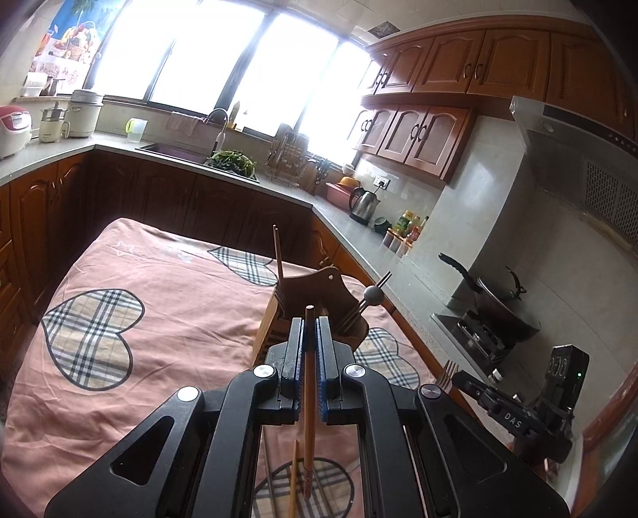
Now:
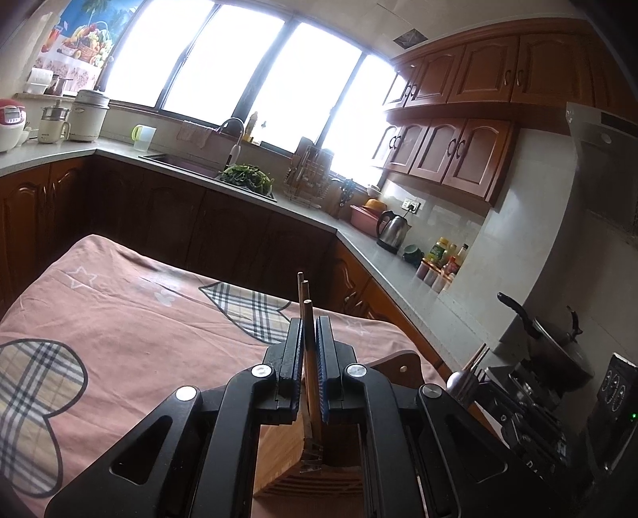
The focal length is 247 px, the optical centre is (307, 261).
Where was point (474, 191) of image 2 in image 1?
[431, 170]
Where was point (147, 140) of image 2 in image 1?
[139, 132]
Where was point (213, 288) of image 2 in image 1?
[217, 251]
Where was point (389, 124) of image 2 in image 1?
[362, 108]
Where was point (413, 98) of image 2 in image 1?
[383, 86]
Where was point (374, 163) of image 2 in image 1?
[348, 143]
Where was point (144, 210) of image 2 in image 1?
[142, 196]
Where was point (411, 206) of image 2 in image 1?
[381, 183]
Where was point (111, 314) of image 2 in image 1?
[152, 269]
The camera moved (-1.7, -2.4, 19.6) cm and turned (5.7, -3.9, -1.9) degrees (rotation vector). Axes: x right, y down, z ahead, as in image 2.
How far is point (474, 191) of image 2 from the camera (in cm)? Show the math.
Same point in image 1: (431, 170)
Lens distortion: too large to triangulate
Estimated depth ≈ 83.9 cm
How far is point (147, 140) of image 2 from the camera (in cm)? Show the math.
Same point in image 1: (139, 132)
Lens distortion: too large to triangulate
Estimated depth ≈ 117.3 cm
